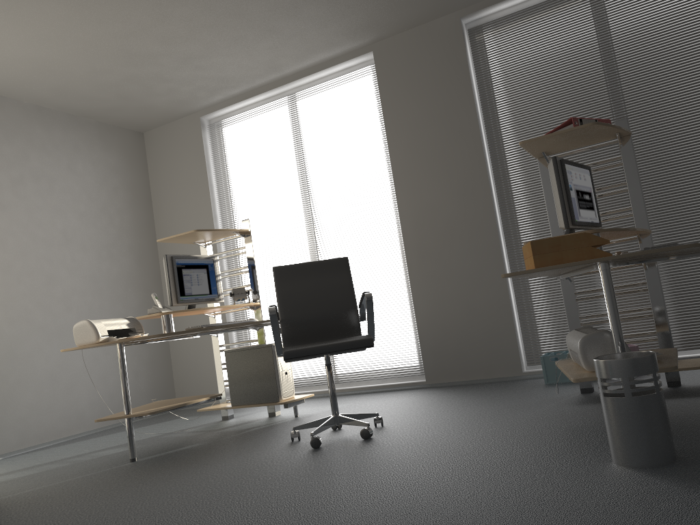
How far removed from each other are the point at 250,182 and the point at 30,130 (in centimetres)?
199

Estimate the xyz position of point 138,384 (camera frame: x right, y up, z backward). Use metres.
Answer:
(-2.07, -1.19, -5.92)

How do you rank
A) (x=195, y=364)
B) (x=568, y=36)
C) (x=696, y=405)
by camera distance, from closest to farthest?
1. (x=696, y=405)
2. (x=568, y=36)
3. (x=195, y=364)

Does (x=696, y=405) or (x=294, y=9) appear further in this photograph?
(x=294, y=9)

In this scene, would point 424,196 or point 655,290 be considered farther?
point 424,196

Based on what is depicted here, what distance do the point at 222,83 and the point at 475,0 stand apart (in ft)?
7.78

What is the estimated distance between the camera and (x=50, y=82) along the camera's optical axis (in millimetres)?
5095

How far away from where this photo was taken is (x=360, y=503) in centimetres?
213

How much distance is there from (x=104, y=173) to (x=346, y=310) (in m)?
3.54

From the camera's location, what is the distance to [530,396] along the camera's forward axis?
3.80 m

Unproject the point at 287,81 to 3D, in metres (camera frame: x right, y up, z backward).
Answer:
(-0.59, 1.71, -5.71)

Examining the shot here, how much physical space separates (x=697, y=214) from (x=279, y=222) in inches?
140

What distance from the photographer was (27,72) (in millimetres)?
4869

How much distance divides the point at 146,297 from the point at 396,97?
3.22 meters

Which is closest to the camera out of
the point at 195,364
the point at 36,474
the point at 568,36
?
the point at 36,474

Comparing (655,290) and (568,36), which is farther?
(568,36)

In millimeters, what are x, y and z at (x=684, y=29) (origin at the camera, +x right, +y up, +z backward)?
(2329, 1625, -4219)

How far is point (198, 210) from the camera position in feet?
20.4

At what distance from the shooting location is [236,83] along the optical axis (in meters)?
5.69

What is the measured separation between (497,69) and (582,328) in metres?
2.70

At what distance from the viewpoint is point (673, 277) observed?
423 cm

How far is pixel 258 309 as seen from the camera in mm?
4775

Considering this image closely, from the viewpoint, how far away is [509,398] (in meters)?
3.85
